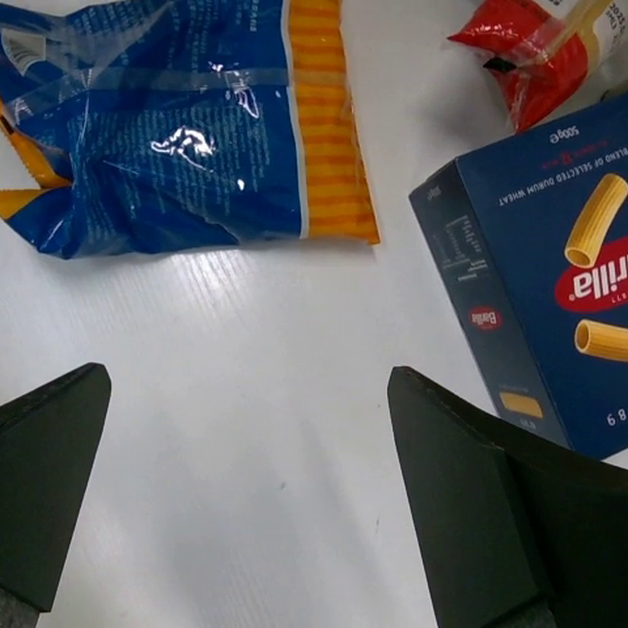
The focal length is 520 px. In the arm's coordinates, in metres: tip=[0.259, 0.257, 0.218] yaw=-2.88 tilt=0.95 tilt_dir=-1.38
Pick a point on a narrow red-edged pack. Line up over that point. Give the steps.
Narrow red-edged pack: pixel (544, 46)
Spot straight below the gripper: (232, 361)
Offset right in the picture ≈ 0.168 m
Offset up in the picture ≈ 0.174 m
Picture right, in the arm's axes = (cos(yaw), sin(yaw)) = (cos(-2.88), sin(-2.88)) = (-0.966, -0.259)
Picture up, in the arm's axes = (-sin(yaw), cos(yaw)) = (0.259, -0.966)
Move = offset right × picture right + offset up × picture up = 0.168 × (-0.966, -0.259) + 0.174 × (0.259, -0.966) = (-0.117, -0.212) m
Goal = tip + move = (0.259, 0.257) + (-0.117, -0.212) = (0.142, 0.045) m
Distance to move = √((-0.117)² + (-0.212)²) = 0.242 m
Lined up before moving (within 0.02 m)? 0.242 ≥ 0.02, so no
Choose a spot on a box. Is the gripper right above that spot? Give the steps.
Box: pixel (544, 223)
Spot straight below the gripper: (232, 361)
Offset right in the picture ≈ 0.178 m
Offset up in the picture ≈ 0.082 m
Picture right, in the arm's axes = (cos(yaw), sin(yaw)) = (cos(-2.88), sin(-2.88)) = (-0.966, -0.259)
Picture up, in the arm's axes = (-sin(yaw), cos(yaw)) = (0.259, -0.966)
Move = offset right × picture right + offset up × picture up = 0.178 × (-0.966, -0.259) + 0.082 × (0.259, -0.966) = (-0.151, -0.125) m
Goal = tip + move = (0.259, 0.257) + (-0.151, -0.125) = (0.108, 0.132) m
Distance to move = √((-0.151)² + (-0.125)²) = 0.196 m
Lined up (within 0.02 m)? 0.196 ≥ 0.02, so no
